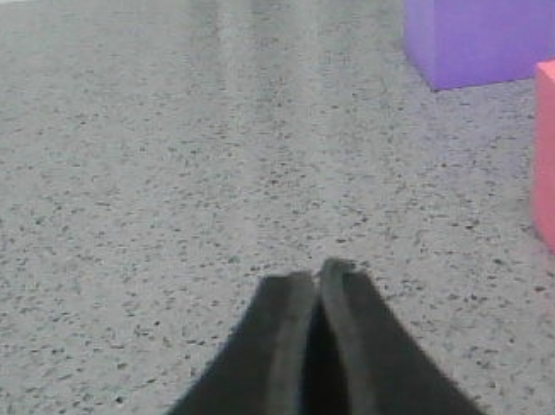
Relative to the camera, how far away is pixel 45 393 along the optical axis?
238 millimetres

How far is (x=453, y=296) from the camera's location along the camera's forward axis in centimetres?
25.4

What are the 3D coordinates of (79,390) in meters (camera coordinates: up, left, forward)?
(-0.050, 0.054, 0.237)

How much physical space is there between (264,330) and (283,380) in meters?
0.012

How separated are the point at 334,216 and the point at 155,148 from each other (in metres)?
0.106

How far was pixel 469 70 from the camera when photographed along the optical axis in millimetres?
392

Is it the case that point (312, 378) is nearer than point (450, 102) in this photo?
Yes

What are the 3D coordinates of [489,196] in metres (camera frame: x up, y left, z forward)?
(0.004, -0.078, 0.304)

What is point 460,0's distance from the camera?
0.375m

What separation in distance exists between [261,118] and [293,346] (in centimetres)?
29.9

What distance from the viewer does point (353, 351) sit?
0.095 meters

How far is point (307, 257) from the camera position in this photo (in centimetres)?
28.1

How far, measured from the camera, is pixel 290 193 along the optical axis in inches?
12.70

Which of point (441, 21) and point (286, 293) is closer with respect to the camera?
point (286, 293)

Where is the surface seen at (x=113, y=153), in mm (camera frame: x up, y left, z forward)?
(24, 72, 370)

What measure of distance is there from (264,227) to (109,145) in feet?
0.360

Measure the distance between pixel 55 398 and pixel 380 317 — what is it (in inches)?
6.10

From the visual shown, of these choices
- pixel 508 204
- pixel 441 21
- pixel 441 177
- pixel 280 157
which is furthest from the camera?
pixel 441 21

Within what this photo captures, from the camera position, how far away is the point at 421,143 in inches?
13.67

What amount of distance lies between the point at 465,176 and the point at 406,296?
0.081 meters

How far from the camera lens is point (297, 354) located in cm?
9.5

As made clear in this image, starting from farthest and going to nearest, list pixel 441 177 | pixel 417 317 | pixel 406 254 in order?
pixel 441 177, pixel 406 254, pixel 417 317

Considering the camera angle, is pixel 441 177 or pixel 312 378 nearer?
pixel 312 378
